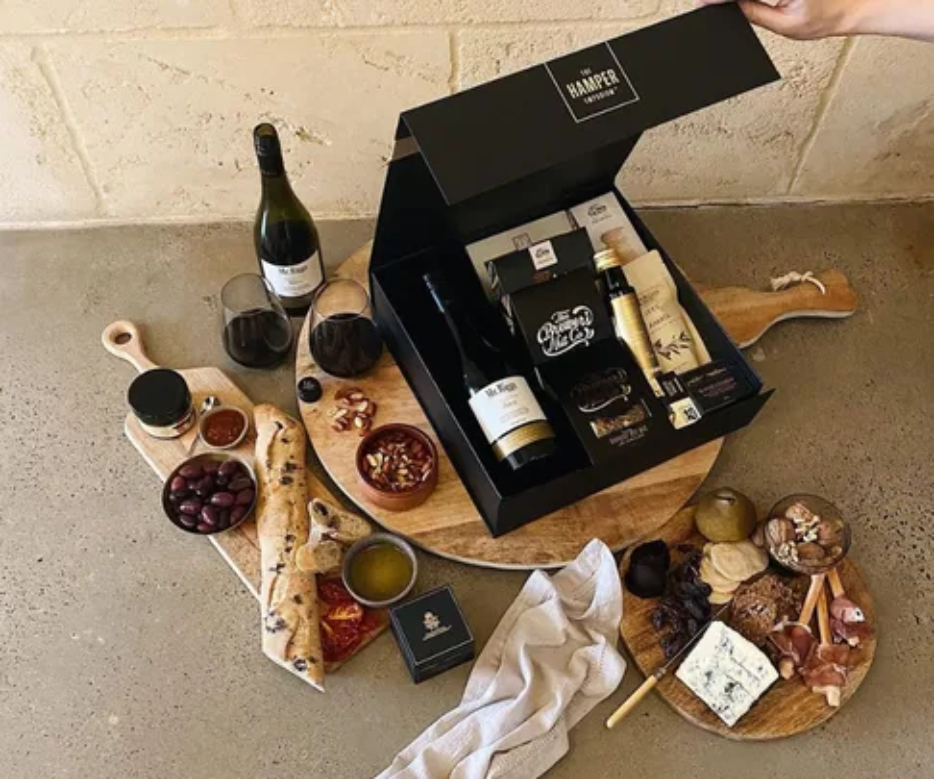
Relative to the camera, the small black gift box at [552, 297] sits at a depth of 2.08 m.
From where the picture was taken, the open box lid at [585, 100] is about 1.85 m away.
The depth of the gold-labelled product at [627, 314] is 2.12 m.
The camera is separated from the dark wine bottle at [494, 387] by 2.04 m.
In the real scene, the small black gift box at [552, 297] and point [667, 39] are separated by 0.37 m, point to point.
